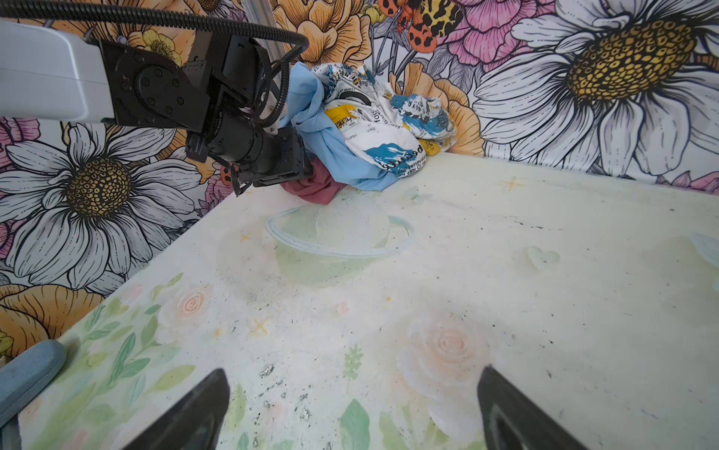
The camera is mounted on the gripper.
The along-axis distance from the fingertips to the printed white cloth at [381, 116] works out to 411 millimeters.
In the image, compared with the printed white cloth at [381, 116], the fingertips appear lower.
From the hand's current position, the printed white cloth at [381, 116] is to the right.
